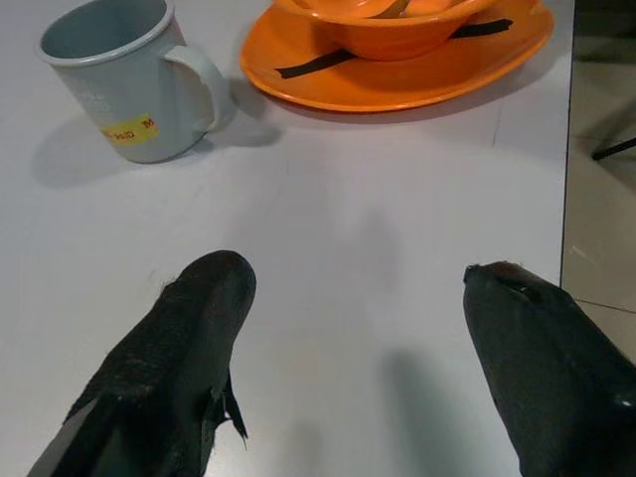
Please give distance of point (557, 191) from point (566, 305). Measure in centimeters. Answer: Around 17.1 centimeters, point to point.
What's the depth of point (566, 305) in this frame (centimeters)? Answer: 7.2 centimeters or so.
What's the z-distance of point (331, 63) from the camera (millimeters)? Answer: About 312 millimeters.
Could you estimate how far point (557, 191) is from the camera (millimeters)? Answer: 216 millimeters.
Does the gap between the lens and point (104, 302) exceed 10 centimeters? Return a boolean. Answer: True
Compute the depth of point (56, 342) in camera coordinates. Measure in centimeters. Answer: Its depth is about 21.2 centimeters.
